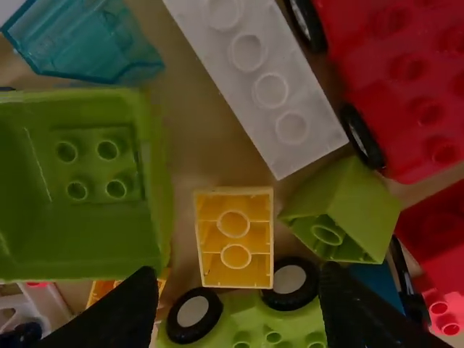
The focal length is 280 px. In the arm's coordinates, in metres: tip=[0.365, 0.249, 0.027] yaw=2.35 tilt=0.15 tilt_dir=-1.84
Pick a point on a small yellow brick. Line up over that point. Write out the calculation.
Small yellow brick: pixel (235, 240)
Going straight down, the gripper lands at: (244, 238)
Gap right in the image ≈ -0.004 m
Gap up in the image ≈ -0.003 m
Image right, in the arm's axes = (cos(yaw), sin(yaw)) = (cos(2.35), sin(2.35)) = (-0.703, 0.711)
Image up, in the arm's axes = (-sin(yaw), cos(yaw)) = (-0.711, -0.703)
Move = gap right * image right + gap up * image up = -0.004 * (-0.703, 0.711) + (-0.003) * (-0.711, -0.703) = (0.005, -0.001) m
Target = tip + move = (0.365, 0.249) + (0.005, -0.001) = (0.370, 0.248) m
Length of the move = sqrt(0.005^2 + (-0.001)^2) = 0.005 m
Already lined up (within 0.02 m)? 0.005 < 0.02, so yes
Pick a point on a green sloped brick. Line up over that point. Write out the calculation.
Green sloped brick: pixel (341, 209)
Going straight down, the gripper lands at: (244, 238)
Gap right in the image ≈ 0.037 m
Gap up in the image ≈ 0.017 m
Image right, in the arm's axes = (cos(yaw), sin(yaw)) = (cos(2.35), sin(2.35)) = (-0.703, 0.711)
Image up, in the arm's axes = (-sin(yaw), cos(yaw)) = (-0.711, -0.703)
Move = gap right * image right + gap up * image up = 0.037 * (-0.703, 0.711) + 0.017 * (-0.711, -0.703) = (-0.038, 0.014) m
Target = tip + move = (0.365, 0.249) + (-0.038, 0.014) = (0.327, 0.263) m
Length of the move = sqrt((-0.038)^2 + 0.014^2) = 0.040 m
Already lined up (within 0.02 m)? 0.040 >= 0.02, so no
